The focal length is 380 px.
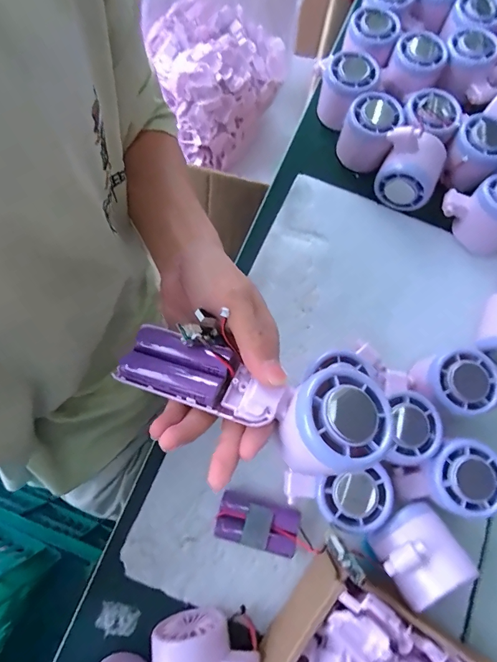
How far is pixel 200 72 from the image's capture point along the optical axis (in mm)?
503

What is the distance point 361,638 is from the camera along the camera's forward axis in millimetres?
240

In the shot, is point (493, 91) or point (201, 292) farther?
point (493, 91)

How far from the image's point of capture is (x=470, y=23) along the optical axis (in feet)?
1.38

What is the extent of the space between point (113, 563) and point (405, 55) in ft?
1.86

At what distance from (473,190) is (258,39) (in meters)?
0.41

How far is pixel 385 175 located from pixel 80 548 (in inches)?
28.32

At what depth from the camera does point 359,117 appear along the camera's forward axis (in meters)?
0.37

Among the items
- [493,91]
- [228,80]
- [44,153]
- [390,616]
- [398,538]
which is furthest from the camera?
[228,80]

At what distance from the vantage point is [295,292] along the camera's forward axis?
0.38 metres

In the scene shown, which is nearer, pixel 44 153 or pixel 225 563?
pixel 44 153

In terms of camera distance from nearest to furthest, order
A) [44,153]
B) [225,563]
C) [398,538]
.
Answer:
1. [44,153]
2. [398,538]
3. [225,563]

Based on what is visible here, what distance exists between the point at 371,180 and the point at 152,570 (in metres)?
0.43

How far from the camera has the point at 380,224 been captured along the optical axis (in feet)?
1.30

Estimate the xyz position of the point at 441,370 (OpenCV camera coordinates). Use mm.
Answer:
(155, 32, 304)

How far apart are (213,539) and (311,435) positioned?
0.18m

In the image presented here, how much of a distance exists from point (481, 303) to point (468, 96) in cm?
25.5

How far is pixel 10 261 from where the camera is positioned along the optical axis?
0.692 feet

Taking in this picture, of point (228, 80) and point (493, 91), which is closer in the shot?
point (493, 91)

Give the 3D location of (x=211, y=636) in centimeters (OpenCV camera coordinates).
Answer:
(-2.6, 21.6, 26.8)

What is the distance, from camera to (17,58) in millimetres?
179

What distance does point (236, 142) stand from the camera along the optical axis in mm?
614

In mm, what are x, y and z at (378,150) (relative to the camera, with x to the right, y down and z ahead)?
(132, -184, 384)
